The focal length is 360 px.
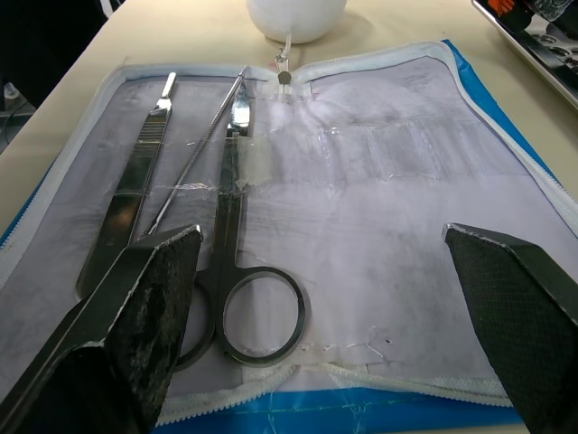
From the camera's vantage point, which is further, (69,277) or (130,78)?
(130,78)

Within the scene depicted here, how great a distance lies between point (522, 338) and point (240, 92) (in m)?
0.148

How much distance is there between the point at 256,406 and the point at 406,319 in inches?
1.74

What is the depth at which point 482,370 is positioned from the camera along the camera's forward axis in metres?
0.084

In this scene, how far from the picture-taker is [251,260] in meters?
0.109

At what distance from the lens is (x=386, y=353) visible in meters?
0.088

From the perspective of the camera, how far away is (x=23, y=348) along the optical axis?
86mm

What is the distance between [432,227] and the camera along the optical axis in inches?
4.43

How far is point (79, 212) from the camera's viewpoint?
118 mm

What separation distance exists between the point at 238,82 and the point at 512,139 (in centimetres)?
12.5

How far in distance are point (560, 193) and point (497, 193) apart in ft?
0.062

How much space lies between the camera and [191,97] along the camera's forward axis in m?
0.170

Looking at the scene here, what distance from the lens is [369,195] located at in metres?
0.121

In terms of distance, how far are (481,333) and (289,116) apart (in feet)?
0.367

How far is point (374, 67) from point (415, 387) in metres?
0.155

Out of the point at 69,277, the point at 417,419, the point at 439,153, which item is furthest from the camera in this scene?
the point at 439,153

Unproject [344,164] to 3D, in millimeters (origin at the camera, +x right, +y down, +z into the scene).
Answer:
(21, -18, 131)

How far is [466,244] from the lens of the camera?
0.286ft

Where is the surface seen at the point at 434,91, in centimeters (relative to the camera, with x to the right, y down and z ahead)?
(6.9, -5.7, 16.6)

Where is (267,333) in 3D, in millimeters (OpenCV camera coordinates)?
(-6, 32, 94)

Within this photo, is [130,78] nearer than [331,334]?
No

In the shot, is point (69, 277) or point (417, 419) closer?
point (417, 419)

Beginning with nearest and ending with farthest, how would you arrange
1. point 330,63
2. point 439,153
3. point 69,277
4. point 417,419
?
1. point 417,419
2. point 69,277
3. point 439,153
4. point 330,63
